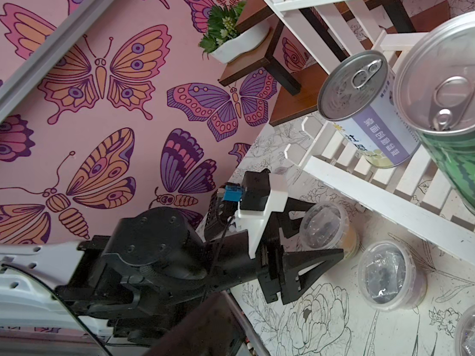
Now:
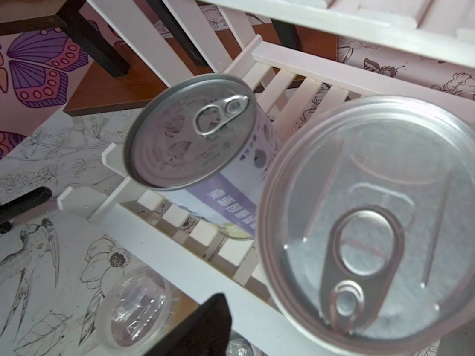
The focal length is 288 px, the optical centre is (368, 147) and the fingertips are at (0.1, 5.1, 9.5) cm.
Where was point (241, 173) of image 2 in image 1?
[382, 107]
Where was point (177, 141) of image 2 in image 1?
[344, 95]
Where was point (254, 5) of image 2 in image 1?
out of view
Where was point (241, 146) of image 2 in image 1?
[380, 88]
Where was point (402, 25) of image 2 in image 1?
out of view
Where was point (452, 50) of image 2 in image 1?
out of view
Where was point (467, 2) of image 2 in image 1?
out of view
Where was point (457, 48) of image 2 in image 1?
out of view
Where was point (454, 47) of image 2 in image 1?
out of view
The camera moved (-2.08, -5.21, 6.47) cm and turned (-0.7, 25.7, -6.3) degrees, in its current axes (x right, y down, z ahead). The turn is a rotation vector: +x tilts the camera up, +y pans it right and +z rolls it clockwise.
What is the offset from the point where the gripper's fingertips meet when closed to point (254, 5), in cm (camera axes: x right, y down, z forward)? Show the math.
In image 1: out of view, so can't triangulate
Depth ≈ 11.0 cm
Right of the camera ≈ -4.4 cm
Down from the camera ≈ -5.0 cm
Offset = (right, down, depth) - fingertips = (-4.4, -5.0, 11.0) - (0.1, 5.1, 9.5) = (-4.5, -10.1, 1.5) cm
Between the fingers? no
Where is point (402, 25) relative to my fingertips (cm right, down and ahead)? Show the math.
In image 1: out of view, so can't triangulate
Depth ≈ 8.5 cm
Right of the camera ≈ 1.0 cm
Down from the camera ≈ -3.4 cm
Offset = (right, down, depth) - fingertips = (1.0, -3.4, 8.5) - (0.1, 5.1, 9.5) = (0.9, -8.5, -1.0) cm
Between the fingers? no
